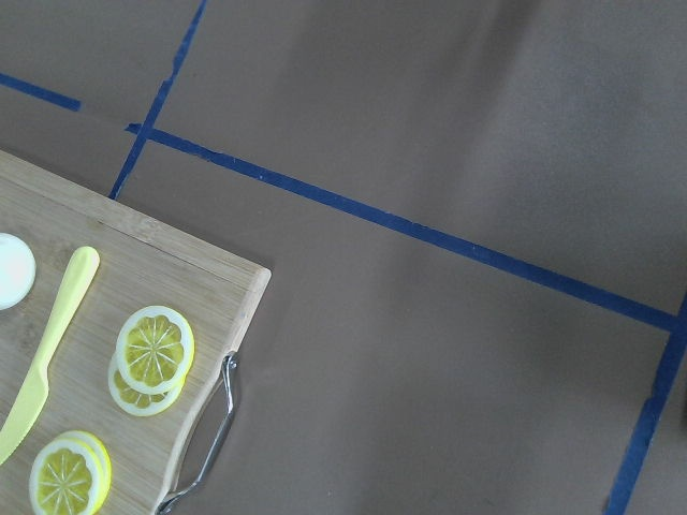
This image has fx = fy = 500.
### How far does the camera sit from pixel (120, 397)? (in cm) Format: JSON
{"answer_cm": 35}

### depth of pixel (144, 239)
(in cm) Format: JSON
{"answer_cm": 37}

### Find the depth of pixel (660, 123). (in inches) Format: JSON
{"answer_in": 12}

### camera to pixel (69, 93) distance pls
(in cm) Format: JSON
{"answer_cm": 43}

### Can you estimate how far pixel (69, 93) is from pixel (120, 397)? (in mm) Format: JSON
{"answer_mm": 267}

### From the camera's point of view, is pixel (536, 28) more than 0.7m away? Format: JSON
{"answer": false}

